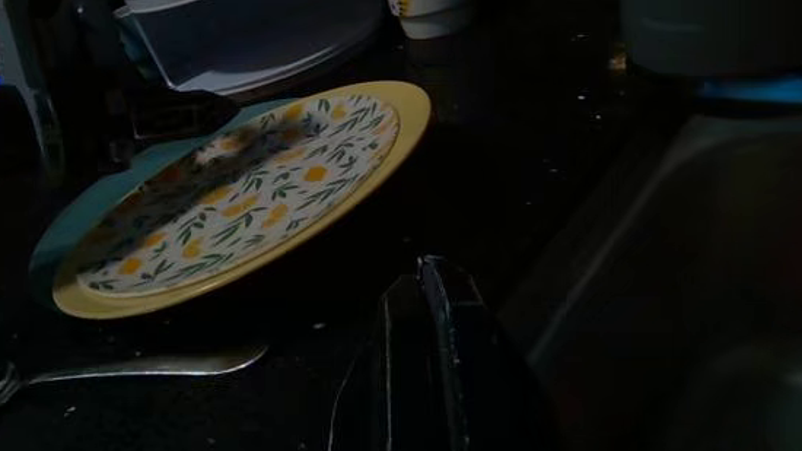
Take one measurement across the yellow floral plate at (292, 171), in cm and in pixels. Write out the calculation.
Physical size ≈ 19.5 cm
Edge pixels: (57, 302), (426, 98)
Apparent size = √((426 − 57)² + (302 − 98)²) = 422 px
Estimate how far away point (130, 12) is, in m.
0.51
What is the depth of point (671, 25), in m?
0.32
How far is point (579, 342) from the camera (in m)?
0.26
